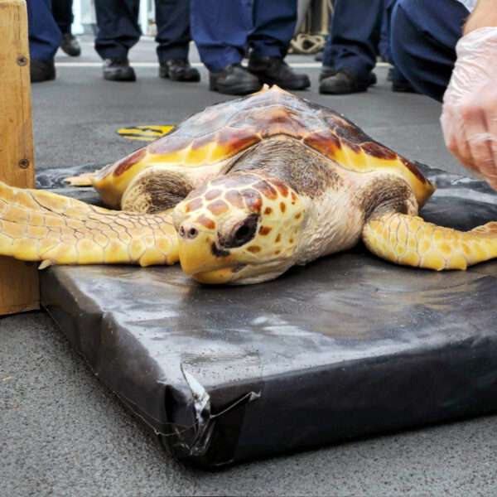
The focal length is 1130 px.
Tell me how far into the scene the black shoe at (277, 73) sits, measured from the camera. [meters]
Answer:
4.09
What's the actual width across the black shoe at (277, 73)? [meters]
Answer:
0.11
